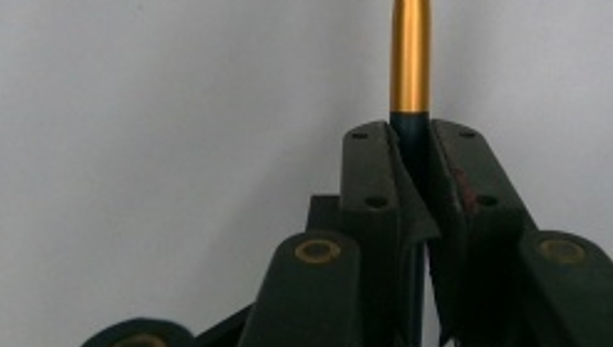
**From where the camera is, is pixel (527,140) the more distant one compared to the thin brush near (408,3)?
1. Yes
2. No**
1. Yes

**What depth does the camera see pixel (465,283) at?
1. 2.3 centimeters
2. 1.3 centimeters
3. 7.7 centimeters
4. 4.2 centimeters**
3. 7.7 centimeters

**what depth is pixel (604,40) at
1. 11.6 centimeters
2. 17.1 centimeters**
1. 11.6 centimeters

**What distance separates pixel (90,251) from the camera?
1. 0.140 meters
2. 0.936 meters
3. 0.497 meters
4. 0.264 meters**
1. 0.140 meters

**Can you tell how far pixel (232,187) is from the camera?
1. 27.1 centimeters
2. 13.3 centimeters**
2. 13.3 centimeters

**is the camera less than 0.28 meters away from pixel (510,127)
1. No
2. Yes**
2. Yes

